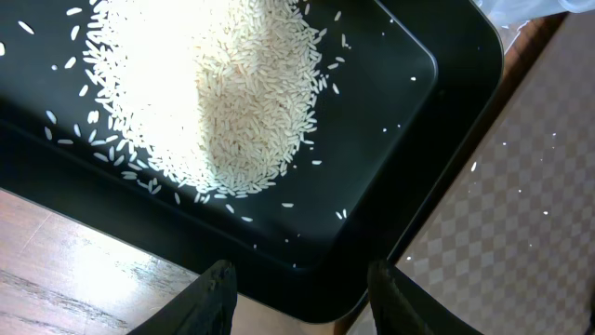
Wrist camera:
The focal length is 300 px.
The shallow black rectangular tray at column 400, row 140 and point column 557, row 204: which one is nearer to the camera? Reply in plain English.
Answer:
Comparing the shallow black rectangular tray at column 400, row 140 and point column 557, row 204, the smaller distance from the camera belongs to the shallow black rectangular tray at column 400, row 140.
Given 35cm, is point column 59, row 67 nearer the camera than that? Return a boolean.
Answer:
True
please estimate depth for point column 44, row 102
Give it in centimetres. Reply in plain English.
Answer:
From the viewpoint of this photo, point column 44, row 102 is 14.3cm away.
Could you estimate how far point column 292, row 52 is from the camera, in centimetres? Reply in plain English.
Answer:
The estimated depth of point column 292, row 52 from the camera is 17.1cm.
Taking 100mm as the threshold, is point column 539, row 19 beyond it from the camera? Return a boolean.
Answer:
True
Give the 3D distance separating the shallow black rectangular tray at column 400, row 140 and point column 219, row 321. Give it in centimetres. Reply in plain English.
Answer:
From the shallow black rectangular tray at column 400, row 140 to point column 219, row 321 it is 16.0cm.
